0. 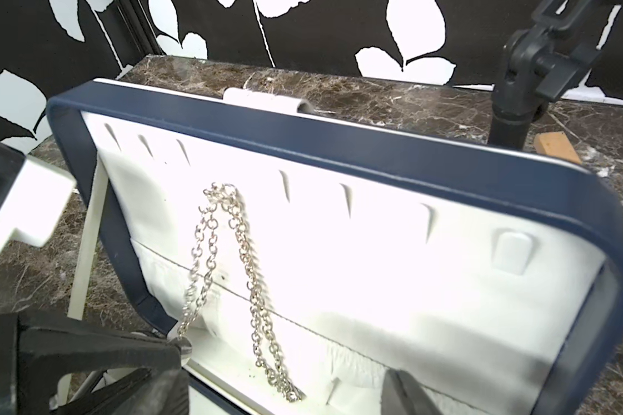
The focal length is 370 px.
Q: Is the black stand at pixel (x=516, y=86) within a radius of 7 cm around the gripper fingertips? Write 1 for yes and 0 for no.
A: 0
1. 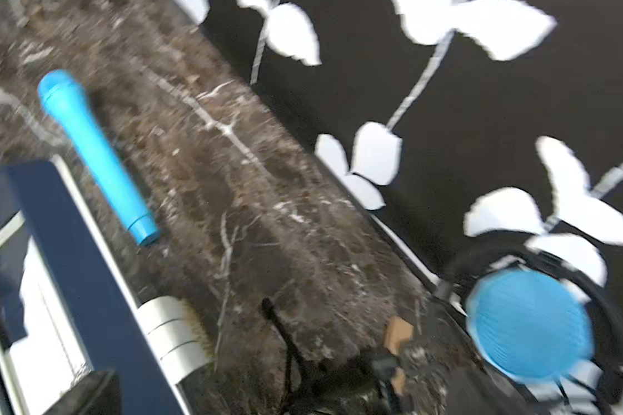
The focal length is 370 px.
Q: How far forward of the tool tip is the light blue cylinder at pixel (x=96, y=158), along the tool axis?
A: 31.8 cm
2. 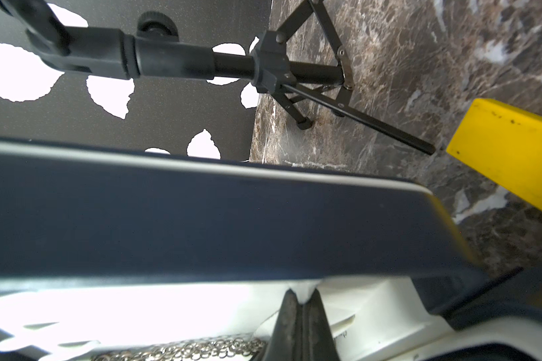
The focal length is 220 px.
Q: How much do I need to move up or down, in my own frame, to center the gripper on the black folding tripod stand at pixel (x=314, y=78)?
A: up by 6.9 cm
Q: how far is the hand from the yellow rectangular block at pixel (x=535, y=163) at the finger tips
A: 11.0 cm
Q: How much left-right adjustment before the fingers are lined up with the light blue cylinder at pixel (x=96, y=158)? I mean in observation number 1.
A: left by 20.9 cm
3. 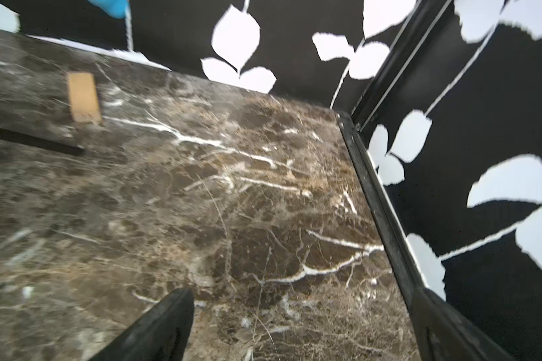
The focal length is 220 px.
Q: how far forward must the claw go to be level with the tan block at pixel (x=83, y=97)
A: 21.7 cm
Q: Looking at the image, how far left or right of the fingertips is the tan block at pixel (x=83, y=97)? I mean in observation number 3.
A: left by 26.7 cm
